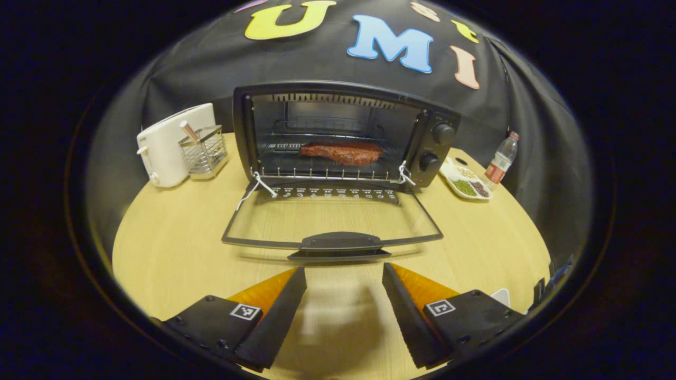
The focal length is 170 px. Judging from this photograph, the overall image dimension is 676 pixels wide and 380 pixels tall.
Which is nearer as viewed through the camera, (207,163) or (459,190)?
(207,163)

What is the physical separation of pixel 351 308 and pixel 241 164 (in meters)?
0.40

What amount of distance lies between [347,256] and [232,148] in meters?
0.48

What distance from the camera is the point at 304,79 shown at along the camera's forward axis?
17.0cm

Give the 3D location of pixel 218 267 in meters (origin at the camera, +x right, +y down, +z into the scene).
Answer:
(-0.155, 0.109, 0.160)

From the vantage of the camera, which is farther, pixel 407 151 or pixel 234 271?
pixel 407 151

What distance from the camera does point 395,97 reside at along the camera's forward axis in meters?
0.19

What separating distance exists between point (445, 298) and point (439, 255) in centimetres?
17.2

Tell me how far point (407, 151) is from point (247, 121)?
259 mm

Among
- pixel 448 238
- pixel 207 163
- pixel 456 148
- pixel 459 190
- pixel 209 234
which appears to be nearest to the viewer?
pixel 209 234

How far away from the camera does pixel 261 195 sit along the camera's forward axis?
0.918 feet

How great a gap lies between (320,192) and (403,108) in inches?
8.28

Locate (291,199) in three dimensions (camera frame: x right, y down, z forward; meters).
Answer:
(-0.079, 0.010, 0.280)

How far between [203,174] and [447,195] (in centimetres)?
55.3

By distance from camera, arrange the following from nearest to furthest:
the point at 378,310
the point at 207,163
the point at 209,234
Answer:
the point at 378,310
the point at 209,234
the point at 207,163

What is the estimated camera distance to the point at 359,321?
13.2 cm

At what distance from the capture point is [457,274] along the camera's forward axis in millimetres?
179

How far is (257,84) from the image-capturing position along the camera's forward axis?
15.5 cm

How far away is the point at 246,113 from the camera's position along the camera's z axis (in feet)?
0.60

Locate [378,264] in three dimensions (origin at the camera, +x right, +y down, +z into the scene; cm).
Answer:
(5.3, 10.3, 19.6)

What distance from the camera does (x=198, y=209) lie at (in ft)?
0.76

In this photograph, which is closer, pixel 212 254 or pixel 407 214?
pixel 212 254

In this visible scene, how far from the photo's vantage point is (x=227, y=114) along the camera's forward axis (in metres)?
0.47
